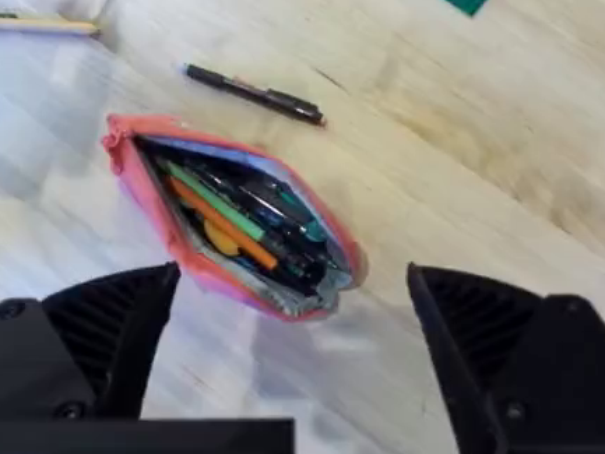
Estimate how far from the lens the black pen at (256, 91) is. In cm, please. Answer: 44 centimeters
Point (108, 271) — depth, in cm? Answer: 44 centimeters
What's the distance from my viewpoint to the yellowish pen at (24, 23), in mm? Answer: 470 millimeters
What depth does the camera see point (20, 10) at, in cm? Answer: 48 centimeters
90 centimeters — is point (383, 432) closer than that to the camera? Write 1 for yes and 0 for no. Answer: 1
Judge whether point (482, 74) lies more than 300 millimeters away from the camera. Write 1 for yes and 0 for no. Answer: 1
